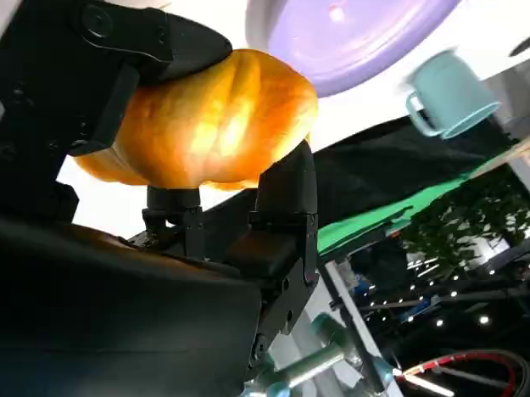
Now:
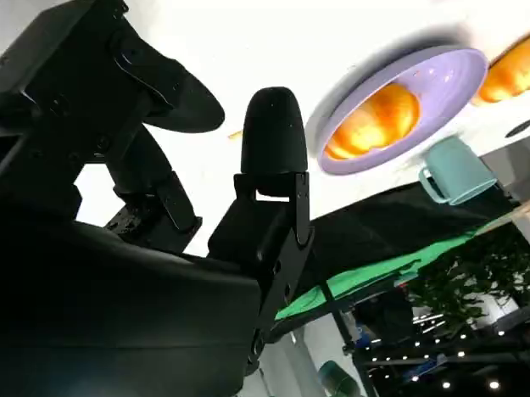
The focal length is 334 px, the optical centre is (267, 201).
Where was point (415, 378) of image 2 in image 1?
[410, 319]
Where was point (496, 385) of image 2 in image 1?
[486, 320]
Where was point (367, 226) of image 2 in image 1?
[354, 174]
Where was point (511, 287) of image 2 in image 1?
[503, 228]
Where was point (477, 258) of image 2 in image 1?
[470, 202]
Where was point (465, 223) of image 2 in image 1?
[459, 165]
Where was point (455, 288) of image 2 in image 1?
[449, 233]
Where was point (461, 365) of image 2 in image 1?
[454, 304]
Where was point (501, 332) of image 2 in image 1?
[492, 272]
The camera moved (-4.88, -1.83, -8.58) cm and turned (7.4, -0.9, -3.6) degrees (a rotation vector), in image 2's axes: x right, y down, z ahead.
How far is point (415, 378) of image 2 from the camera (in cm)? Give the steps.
In image 1: (410, 319)
Lens distortion: small
Corrected for the turn = (410, 319) rotated by (-7.4, 0.9, 3.6) degrees = (415, 381)
Shift in y = 381 - 378 = 3 px, too small to triangulate
Estimated depth ≈ 491.4 cm
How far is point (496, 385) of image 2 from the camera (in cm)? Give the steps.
In image 1: (486, 320)
Lens distortion: small
Corrected for the turn = (486, 320) rotated by (-7.4, 0.9, 3.6) degrees = (497, 388)
Shift in y = 388 - 385 = 3 px, too small to triangulate
Estimated depth ≈ 432.7 cm
